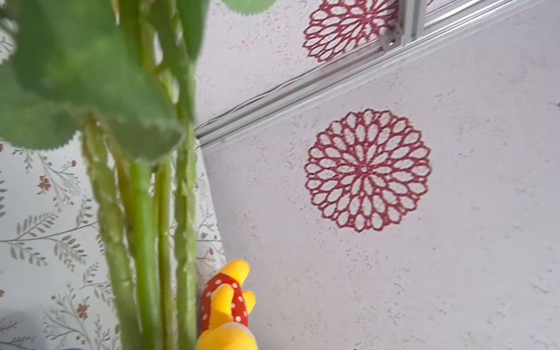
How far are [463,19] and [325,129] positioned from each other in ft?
0.850

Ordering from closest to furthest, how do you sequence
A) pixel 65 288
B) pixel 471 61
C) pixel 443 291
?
pixel 65 288 < pixel 443 291 < pixel 471 61

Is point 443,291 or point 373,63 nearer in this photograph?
point 443,291

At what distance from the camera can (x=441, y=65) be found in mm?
707

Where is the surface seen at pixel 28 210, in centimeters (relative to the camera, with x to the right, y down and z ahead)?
(-20.6, 2.7, 27.6)

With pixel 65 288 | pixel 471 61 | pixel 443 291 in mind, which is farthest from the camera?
pixel 471 61

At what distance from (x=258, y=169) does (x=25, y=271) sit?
52.3 centimetres

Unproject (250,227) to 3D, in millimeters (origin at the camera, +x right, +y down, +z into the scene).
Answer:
(-64, 99, 725)

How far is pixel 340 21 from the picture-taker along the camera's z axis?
0.620 meters

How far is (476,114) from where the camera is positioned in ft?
2.207

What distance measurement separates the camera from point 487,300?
59.8cm

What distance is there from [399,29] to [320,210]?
30.5cm

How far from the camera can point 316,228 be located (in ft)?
2.278

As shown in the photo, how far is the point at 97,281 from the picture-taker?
12.68 inches

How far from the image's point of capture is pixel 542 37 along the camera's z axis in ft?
2.217

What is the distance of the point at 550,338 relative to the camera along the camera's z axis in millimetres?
569

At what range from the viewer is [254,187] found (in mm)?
742

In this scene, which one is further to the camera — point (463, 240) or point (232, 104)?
point (232, 104)

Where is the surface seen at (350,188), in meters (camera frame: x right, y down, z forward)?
(0.120, 0.026, 0.697)

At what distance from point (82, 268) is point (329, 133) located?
521mm

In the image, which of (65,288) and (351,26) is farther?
(351,26)

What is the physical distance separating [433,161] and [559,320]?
0.272 metres

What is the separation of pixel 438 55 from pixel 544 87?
0.160m
